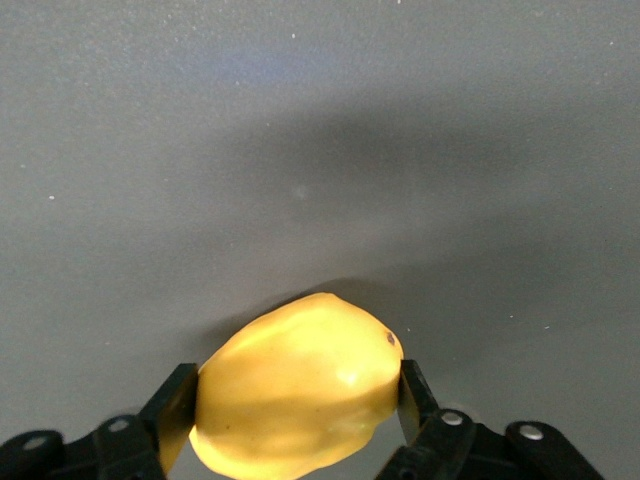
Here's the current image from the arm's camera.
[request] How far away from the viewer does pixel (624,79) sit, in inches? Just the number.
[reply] 5.1
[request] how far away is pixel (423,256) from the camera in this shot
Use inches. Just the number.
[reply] 6.0
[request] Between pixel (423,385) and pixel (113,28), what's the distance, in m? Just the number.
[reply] 0.151
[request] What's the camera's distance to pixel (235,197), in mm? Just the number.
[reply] 140
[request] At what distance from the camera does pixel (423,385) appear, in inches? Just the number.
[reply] 5.1
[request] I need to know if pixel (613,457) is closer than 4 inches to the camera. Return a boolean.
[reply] false
